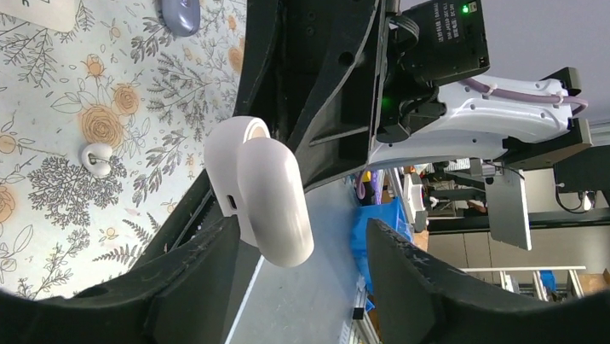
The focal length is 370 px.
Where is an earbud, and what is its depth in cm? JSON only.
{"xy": [97, 153], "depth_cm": 30.5}
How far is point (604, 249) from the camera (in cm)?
412.0
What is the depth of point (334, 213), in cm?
80.8
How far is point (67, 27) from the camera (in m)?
0.300
